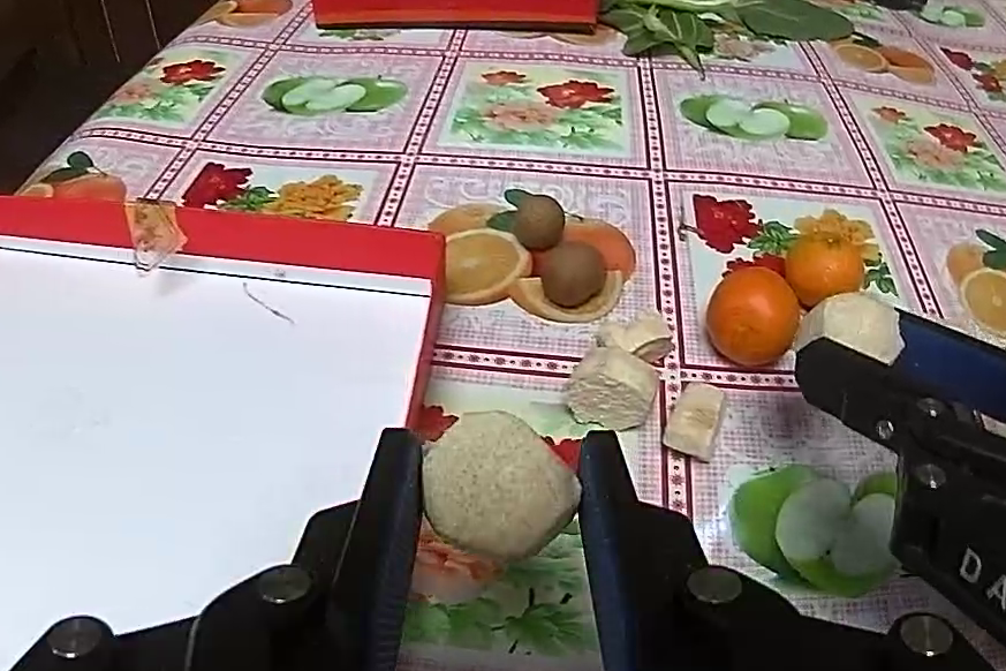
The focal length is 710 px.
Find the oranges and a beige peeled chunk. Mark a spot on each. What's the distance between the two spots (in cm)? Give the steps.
Oranges: pixel (755, 315), depth ≈ 23.3 cm
Beige peeled chunk: pixel (500, 495), depth ≈ 11.3 cm
Offset in the image plane ≈ 9.0 cm
Depth offset = 23.3 − 11.3 = 12.0 cm
Total distance = √(offset in the image plane² + depth offset²) = √(9.0² + 12.0²) = 15.0 cm
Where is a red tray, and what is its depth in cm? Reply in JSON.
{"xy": [184, 231], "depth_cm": 26.3}
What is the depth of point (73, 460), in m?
0.20
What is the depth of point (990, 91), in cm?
43.1
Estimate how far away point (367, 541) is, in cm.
9.0
